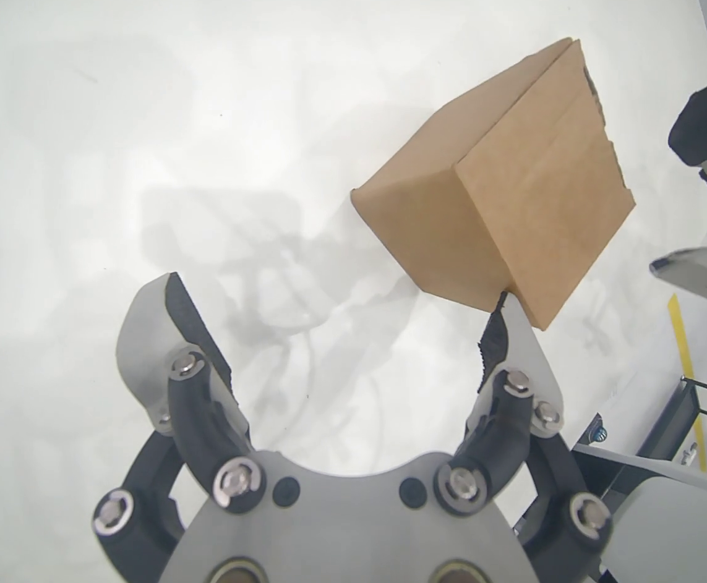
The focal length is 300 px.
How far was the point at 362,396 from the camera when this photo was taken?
18.6 cm

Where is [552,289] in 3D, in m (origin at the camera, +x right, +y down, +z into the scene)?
(0.079, -0.001, 0.116)

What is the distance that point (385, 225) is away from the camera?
150 mm

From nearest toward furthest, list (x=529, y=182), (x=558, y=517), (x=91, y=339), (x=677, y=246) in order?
(x=558, y=517) < (x=529, y=182) < (x=91, y=339) < (x=677, y=246)

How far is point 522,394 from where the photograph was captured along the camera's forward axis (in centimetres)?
8.0

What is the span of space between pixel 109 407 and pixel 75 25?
0.537 ft

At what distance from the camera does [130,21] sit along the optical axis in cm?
10.9

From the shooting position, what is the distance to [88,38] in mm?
104

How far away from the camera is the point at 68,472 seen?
12.9 centimetres

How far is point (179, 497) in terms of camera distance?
0.15m

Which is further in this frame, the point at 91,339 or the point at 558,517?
the point at 91,339

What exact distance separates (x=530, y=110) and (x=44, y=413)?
23.2 centimetres

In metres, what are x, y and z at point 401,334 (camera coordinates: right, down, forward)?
(0.031, 0.027, 0.189)

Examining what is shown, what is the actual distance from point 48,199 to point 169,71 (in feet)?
0.24

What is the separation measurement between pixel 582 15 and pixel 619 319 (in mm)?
277

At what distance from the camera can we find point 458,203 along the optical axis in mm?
97

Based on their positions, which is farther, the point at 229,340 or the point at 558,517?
the point at 229,340
